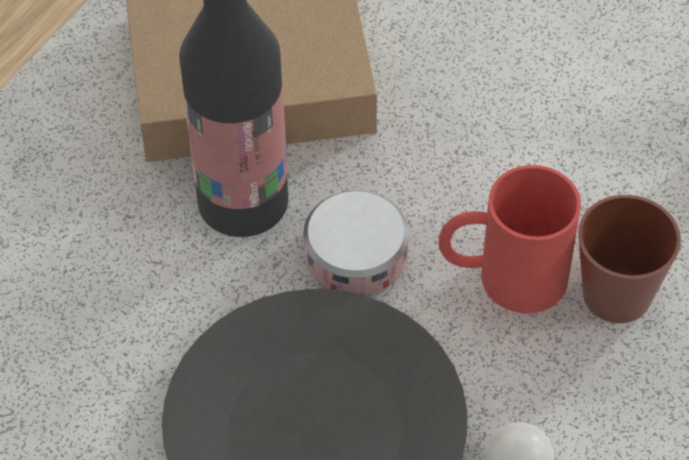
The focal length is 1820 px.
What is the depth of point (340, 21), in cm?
156.1
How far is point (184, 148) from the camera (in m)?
1.533
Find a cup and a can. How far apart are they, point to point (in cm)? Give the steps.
Cup: pixel (626, 250), depth ≈ 145.8 cm
Can: pixel (356, 242), depth ≈ 145.0 cm
Offset across the image ≈ 21.6 cm
Depth offset = 145.8 - 145.0 = 0.8 cm
Straight-line distance = √(offset across the image² + depth offset²) = √(21.6² + 0.8²) = 21.6 cm
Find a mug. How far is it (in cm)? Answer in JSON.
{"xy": [514, 256], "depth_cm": 139.2}
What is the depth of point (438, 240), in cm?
149.3
